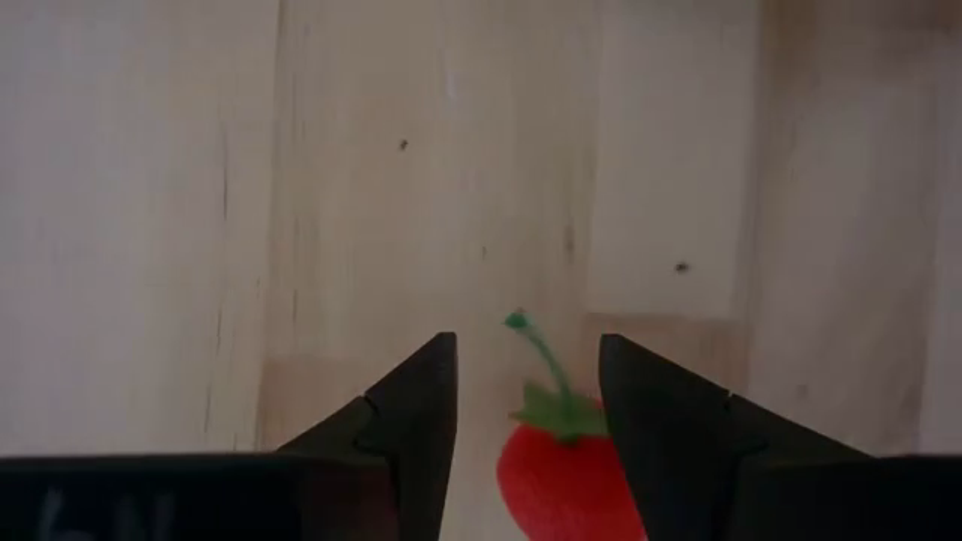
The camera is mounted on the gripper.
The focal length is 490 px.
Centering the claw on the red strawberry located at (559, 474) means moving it 10 mm to the right and 40 mm down.
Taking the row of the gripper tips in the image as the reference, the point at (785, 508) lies below it.
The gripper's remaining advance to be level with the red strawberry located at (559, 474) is 8 mm.
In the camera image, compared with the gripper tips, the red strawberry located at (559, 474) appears lower.
